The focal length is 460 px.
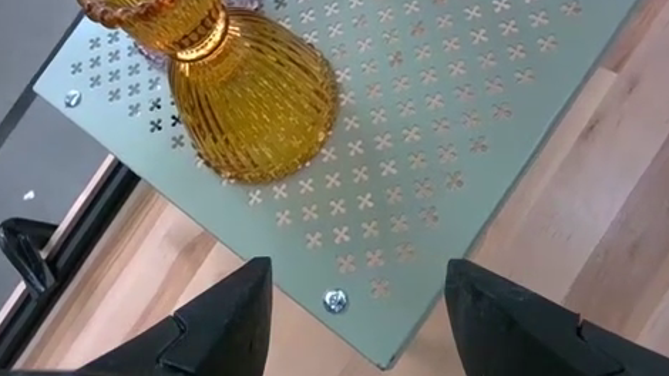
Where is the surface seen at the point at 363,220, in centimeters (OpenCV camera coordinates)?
(1.1, 1.3, 18.0)

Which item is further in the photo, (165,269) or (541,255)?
(165,269)

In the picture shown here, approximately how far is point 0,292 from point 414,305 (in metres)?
1.722

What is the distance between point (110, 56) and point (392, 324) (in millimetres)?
191

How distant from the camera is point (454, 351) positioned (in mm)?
296

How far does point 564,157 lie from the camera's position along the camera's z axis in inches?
12.33

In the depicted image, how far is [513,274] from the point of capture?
0.301m

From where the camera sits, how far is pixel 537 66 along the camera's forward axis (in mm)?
179

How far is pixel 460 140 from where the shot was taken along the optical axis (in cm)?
17.9

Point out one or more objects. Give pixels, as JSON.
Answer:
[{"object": "amber glass holder", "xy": [236, 83]}]

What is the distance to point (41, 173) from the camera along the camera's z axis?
152.8cm

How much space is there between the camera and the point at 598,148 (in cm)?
31.0

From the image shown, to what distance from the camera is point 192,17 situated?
0.130 m

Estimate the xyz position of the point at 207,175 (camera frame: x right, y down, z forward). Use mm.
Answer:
(-56, -5, 202)

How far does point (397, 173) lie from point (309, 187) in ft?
0.119

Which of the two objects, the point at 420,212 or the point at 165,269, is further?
the point at 165,269

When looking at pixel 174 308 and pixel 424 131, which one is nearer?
pixel 424 131

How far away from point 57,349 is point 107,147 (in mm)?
240
